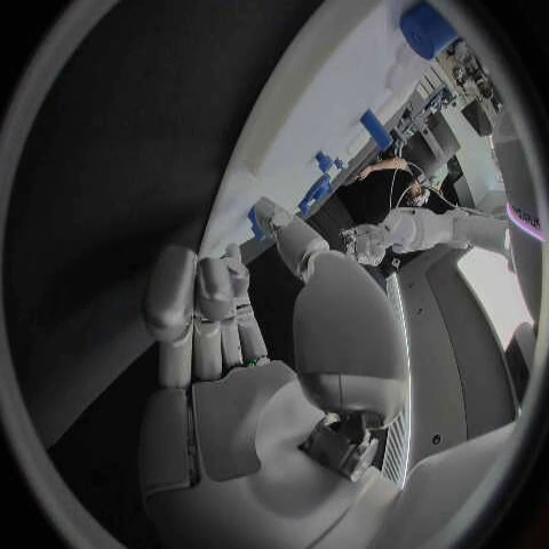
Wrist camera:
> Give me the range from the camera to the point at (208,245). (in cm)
13.1cm
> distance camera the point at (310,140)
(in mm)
82mm
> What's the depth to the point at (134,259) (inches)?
2.7in
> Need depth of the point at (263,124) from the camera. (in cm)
5.4cm
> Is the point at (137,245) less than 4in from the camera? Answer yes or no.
yes
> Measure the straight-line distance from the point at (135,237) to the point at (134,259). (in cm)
1.7cm
